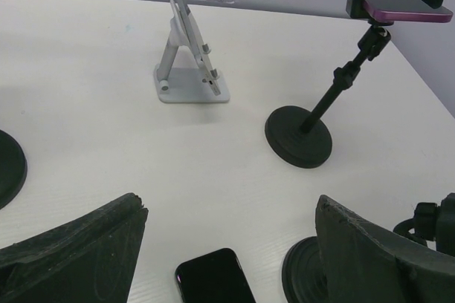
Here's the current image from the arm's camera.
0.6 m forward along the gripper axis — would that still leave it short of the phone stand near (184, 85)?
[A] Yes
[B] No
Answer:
B
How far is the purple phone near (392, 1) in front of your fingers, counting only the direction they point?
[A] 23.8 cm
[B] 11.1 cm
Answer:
A
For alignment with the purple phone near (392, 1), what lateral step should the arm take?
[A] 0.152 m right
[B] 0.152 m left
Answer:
A
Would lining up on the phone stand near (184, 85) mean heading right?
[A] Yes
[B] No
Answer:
B
